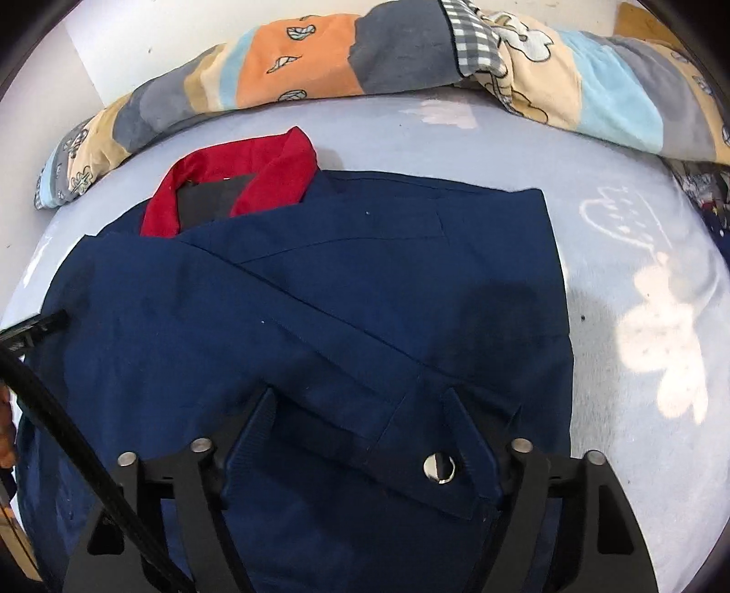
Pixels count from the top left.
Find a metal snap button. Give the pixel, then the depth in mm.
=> x=439, y=466, 100 mm
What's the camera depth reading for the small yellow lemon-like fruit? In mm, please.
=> Not in frame
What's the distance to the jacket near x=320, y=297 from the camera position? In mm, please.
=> 135 mm
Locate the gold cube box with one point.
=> Gold cube box not visible
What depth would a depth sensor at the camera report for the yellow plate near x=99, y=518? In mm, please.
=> No yellow plate in view
